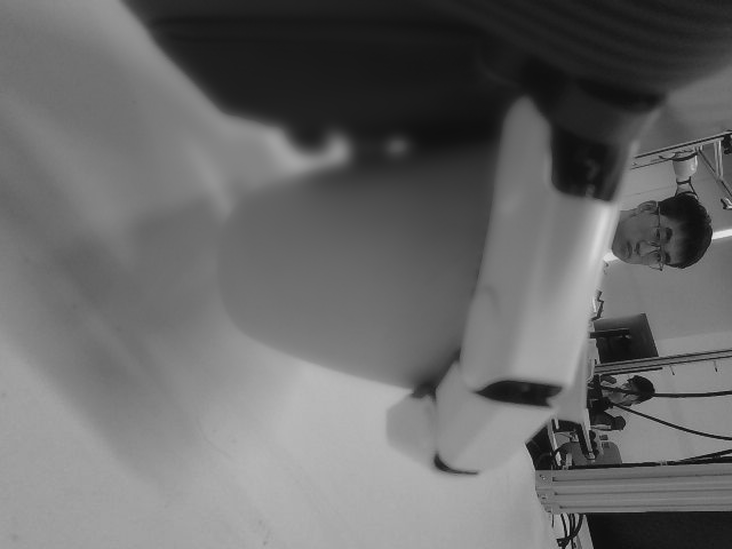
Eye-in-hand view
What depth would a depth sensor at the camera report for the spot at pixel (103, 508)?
The camera is 15.6 cm from the spot at pixel (103, 508).
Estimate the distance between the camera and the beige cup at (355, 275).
The camera is 11.5 cm from the beige cup at (355, 275).
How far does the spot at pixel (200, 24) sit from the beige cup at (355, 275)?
Straight line: 5.7 cm.
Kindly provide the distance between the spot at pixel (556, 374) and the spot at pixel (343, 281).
5.1 cm
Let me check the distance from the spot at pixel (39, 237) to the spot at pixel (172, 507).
My estimate is 9.8 cm.
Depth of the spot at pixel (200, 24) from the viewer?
The camera is 7.7 cm from the spot at pixel (200, 24).
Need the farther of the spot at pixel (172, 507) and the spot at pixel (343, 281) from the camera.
It's the spot at pixel (172, 507).
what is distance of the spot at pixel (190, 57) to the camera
Roughly 8.3 cm.
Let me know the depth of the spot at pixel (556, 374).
Approximately 8.3 cm.
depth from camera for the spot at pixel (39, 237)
Looks like 15.4 cm.
